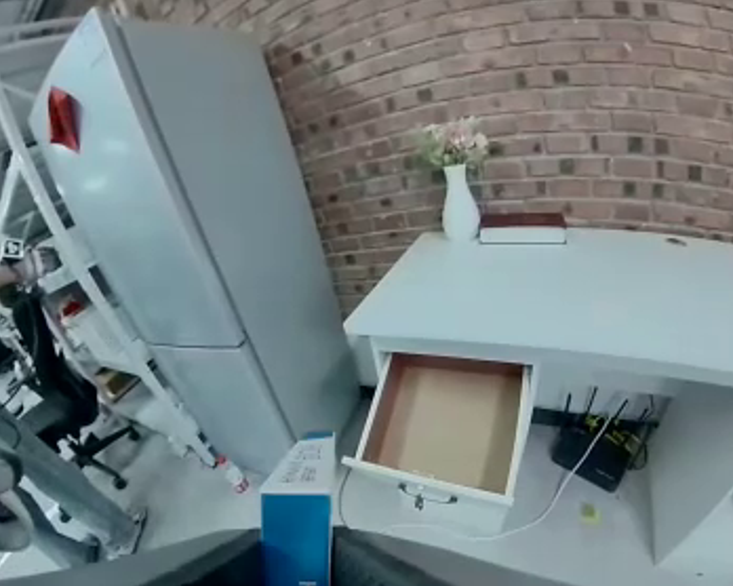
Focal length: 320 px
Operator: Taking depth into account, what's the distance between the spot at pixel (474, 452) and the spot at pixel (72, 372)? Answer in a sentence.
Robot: Taking depth into account, the spot at pixel (474, 452) and the spot at pixel (72, 372) are 180.4cm apart.
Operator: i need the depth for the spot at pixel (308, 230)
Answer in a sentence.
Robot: The estimated depth of the spot at pixel (308, 230) from the camera is 114.7cm.
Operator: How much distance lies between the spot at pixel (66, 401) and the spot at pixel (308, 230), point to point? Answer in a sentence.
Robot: The spot at pixel (308, 230) lies at a distance from the spot at pixel (66, 401) of about 138.7cm.
